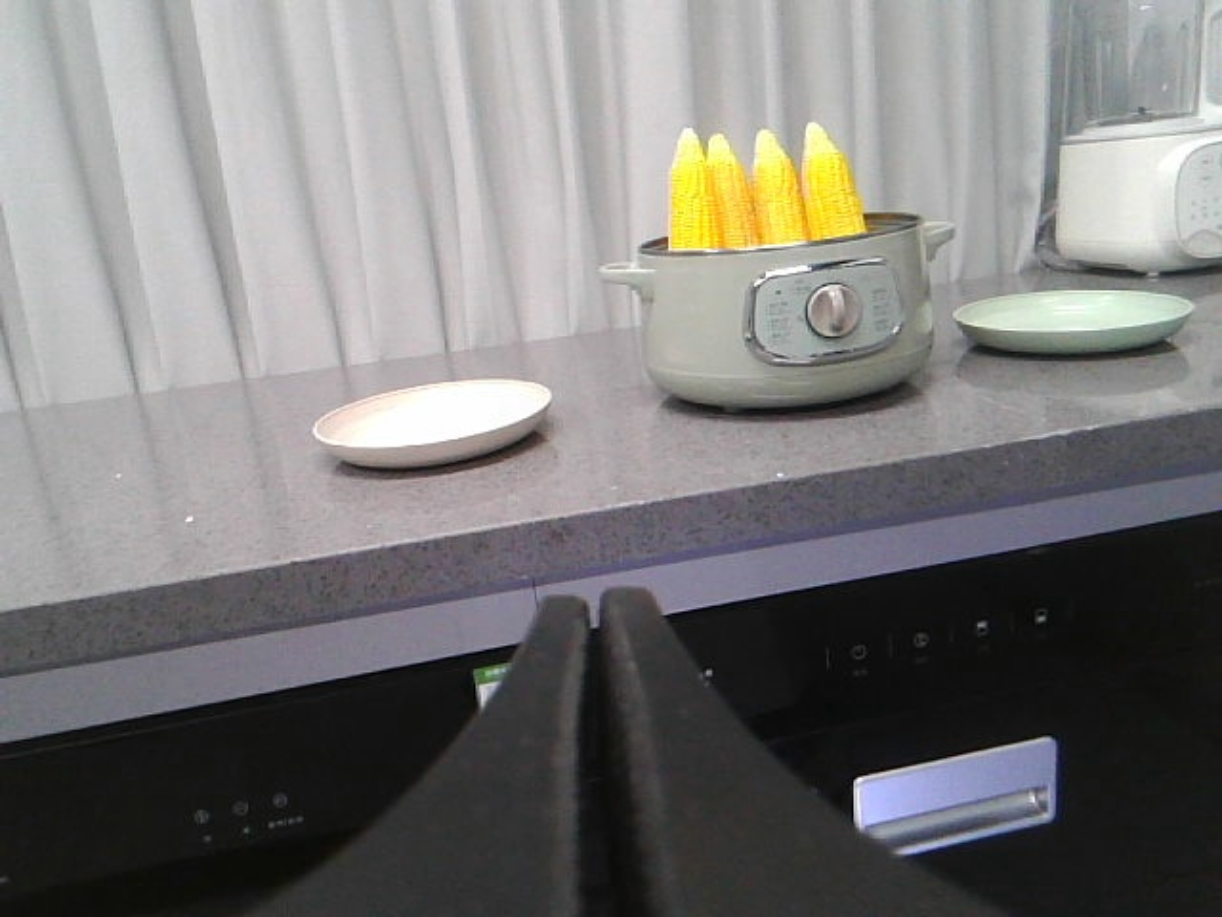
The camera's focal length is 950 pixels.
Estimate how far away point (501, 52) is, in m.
1.130
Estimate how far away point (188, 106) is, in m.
1.098
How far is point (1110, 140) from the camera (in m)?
1.133
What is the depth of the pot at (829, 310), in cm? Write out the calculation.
Physical size ≈ 22.6 cm
Opposite edges: (645, 331), (929, 299)
Size in pixels = sqrt((929 - 645)^2 + (331 - 299)^2) = 286 px
Distance = focal length * physical size / size in pixels = 950 * 22.6 / 286 = 75.1 cm
